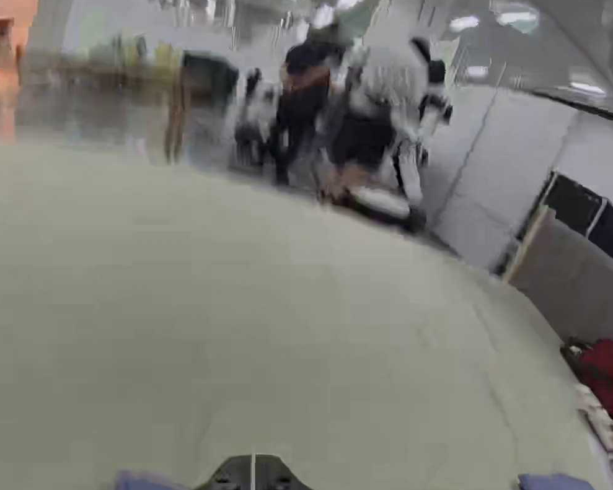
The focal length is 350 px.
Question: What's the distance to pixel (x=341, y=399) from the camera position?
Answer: 37.9 cm

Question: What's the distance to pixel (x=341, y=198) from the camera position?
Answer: 283.8 cm

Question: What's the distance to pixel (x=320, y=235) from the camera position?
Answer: 89.1 cm

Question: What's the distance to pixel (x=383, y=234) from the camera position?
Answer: 116.6 cm

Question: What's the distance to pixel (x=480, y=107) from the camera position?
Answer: 335.1 cm

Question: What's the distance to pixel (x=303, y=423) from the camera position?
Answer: 32.5 cm

